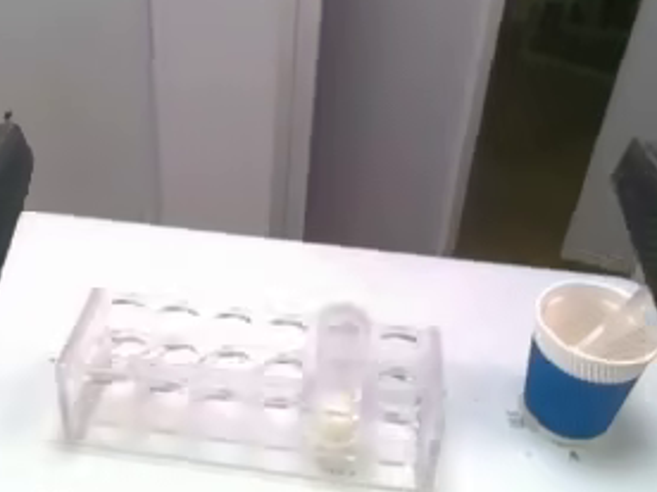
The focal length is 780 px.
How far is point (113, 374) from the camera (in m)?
0.516
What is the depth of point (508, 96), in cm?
249.8
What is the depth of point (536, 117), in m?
2.389
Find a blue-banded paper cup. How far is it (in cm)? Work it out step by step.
Location: (579, 383)
Endpoints: (535, 420), (622, 290)
Size in the image = sqrt((622 - 535)**2 + (420 - 290)**2) = 156 px
Real size ~ 10.5 cm
Depth = focal length * real size / size in the image = 780 * 10.5 / 156 = 52.5 cm
